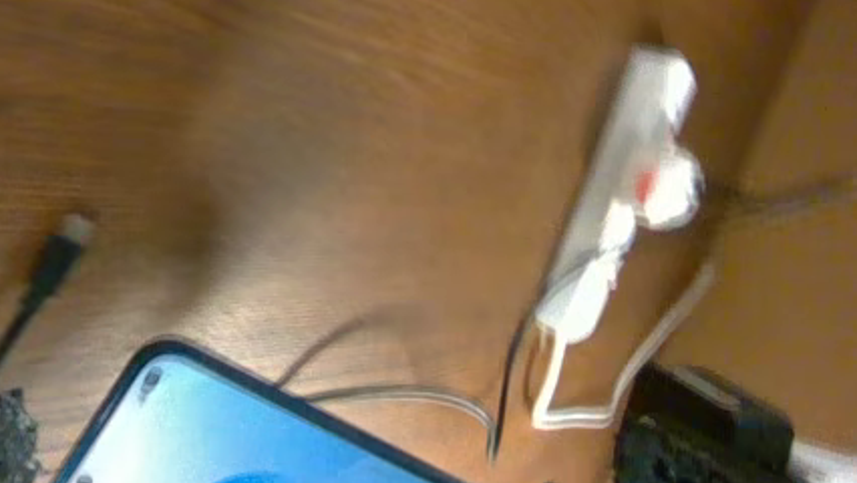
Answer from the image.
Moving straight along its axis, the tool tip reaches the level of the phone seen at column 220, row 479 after 41 millimeters.
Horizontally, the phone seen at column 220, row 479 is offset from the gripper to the left.
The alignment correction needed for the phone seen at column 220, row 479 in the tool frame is 28 millimeters to the left and 53 millimeters down.
